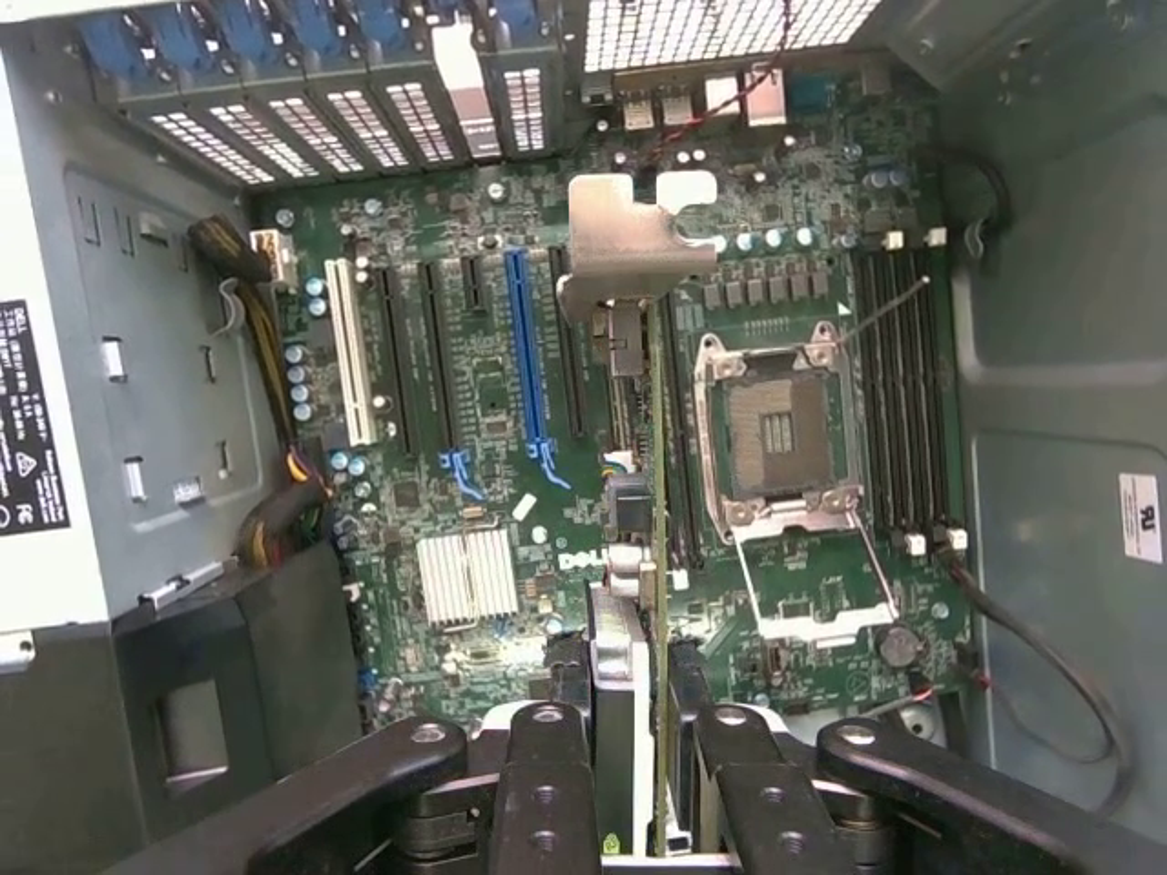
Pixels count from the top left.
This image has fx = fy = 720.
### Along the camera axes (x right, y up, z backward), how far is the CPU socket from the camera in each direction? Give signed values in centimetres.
(9.4, 1.8, -34.7)

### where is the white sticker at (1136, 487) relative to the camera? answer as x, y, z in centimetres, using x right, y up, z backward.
(19.4, -1.4, -24.8)

